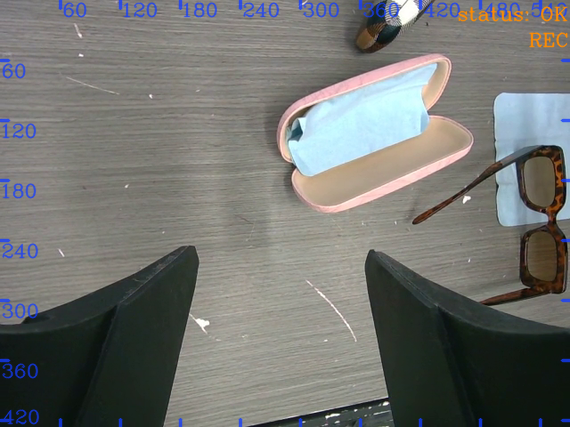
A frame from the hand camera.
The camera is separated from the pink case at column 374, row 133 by 30.7 centimetres.
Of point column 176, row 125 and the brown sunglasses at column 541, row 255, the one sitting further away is the brown sunglasses at column 541, row 255.
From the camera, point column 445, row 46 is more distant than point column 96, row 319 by 26.2 centimetres.
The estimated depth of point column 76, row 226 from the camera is 26.4 centimetres.
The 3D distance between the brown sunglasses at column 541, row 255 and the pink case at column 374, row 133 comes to 22.2 centimetres.
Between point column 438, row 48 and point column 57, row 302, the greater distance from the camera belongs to point column 438, row 48.
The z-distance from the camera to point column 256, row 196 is 29.7 centimetres.
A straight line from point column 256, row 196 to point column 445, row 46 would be 23.5 centimetres long.
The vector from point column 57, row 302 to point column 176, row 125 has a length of 16.4 centimetres.
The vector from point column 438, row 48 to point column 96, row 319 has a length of 36.8 centimetres.
